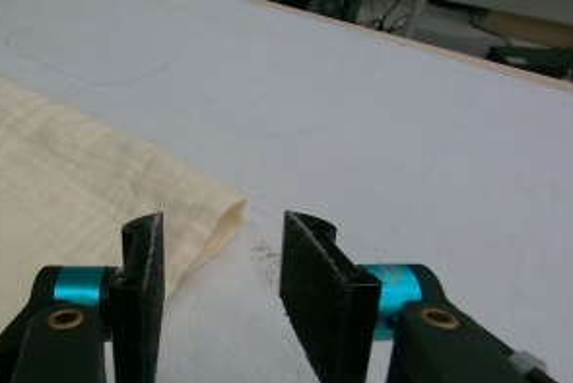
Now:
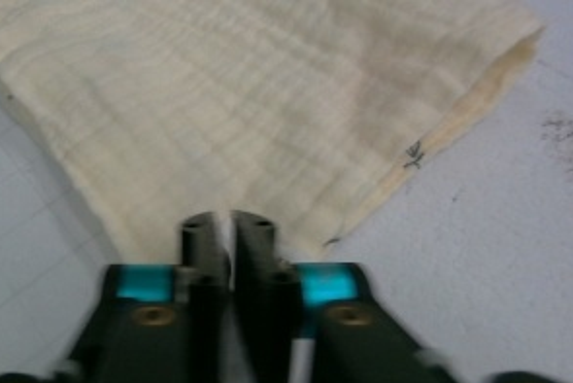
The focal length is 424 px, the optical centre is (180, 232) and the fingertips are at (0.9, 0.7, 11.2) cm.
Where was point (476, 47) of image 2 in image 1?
[210, 208]
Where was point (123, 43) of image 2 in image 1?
out of view
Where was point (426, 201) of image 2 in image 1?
[173, 312]
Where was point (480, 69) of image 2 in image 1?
[214, 221]
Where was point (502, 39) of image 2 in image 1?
[223, 204]
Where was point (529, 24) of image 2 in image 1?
[236, 196]
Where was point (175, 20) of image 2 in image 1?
[27, 192]
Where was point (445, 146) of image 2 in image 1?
[191, 272]
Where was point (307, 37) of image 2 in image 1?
[119, 206]
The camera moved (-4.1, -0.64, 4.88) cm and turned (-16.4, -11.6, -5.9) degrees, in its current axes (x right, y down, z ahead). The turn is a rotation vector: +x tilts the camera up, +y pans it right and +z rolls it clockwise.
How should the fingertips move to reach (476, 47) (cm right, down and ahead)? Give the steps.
Same point in image 1: (210, 208)
Lens distortion: small
Without the rotation = (210, 208) rotated by (16.4, 11.6, 5.9) degrees = (313, 85)
Parallax in x = 313 - 476 = -163 px
Pixels from centre = 313 - 180 = 133 px
Depth = (focal length * move right - pixels from centre * move ahead) / parallax = (424 * (-4.1) - 133 * 4.88) / (-163) = (-1738.4 - 649.04) / (-163) = -2387.44 / (-163) = 14.6 cm
Right of the camera ~ 10.3 cm
Down from the camera ~ -6.5 cm
From the fingertips = (right, down, depth) - fingertips = (10.3, -6.5, 14.6) - (0.9, 0.7, 11.2) = (9.4, -7.2, 3.4) cm
Between the fingers? no
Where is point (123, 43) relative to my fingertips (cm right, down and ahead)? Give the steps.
Same point in image 1: out of view, so can't triangulate
Depth by eye ~ 17.1 cm
Right of the camera = (x - centre x) * depth / focal length = (123 - 180) * 17.1 / 424 = -2.3 cm
Down from the camera = (y - centre y) * depth / focal length = (43 - 232) * 17.1 / 424 = -7.6 cm
From the fingertips = (right, down, depth) - fingertips = (-2.3, -7.6, 17.1) - (0.9, 0.7, 11.2) = (-3.2, -8.3, 5.9) cm
Between the fingers? no
